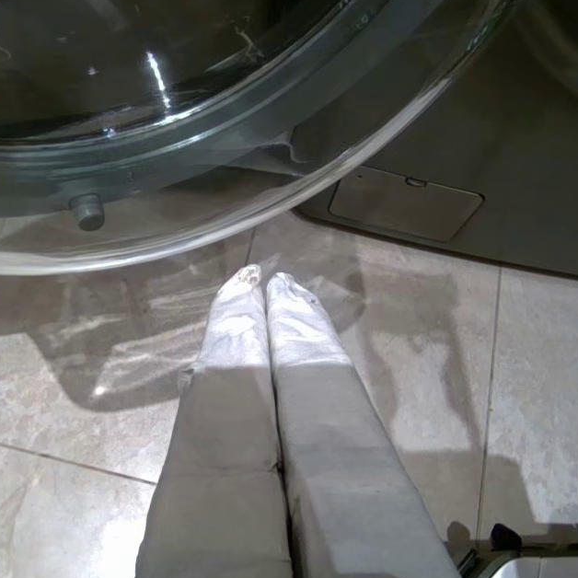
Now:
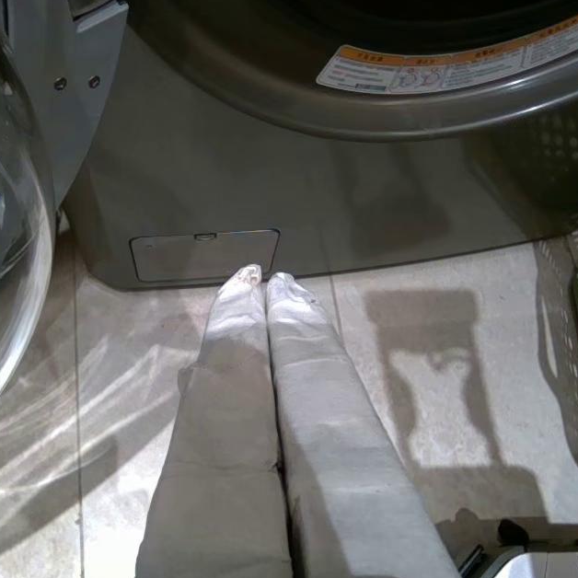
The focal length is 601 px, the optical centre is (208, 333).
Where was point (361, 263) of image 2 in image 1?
[536, 263]
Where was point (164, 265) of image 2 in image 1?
[358, 203]
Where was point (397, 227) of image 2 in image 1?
out of view
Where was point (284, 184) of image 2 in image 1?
[517, 149]
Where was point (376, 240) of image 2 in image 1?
[567, 241]
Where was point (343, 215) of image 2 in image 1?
[552, 202]
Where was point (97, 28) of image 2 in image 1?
out of view
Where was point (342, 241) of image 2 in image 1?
[534, 231]
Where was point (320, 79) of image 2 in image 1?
out of view
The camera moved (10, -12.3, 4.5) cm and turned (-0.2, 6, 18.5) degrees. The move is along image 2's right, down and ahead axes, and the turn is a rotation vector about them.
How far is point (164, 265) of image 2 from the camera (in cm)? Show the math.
Match in image 1: (358, 203)
Lens distortion: small
Without the rotation = (358, 203) rotated by (0.2, -6, -18.5) degrees = (246, 173)
Shift in y = 173 - 265 = -92 px
Pixels from centre = 173 - 333 = -160 px
Depth = (focal length × move down - pixels from centre × move ahead) / shift = (601 × (-12.3) - (-160) × 4.5) / (-92) = (-7392.3 - (-720)) / (-92) = -6672.3 / (-92) = 72.5 cm
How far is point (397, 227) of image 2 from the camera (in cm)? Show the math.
Match in image 1: out of view, so can't triangulate
Depth by eye ≈ 69.1 cm
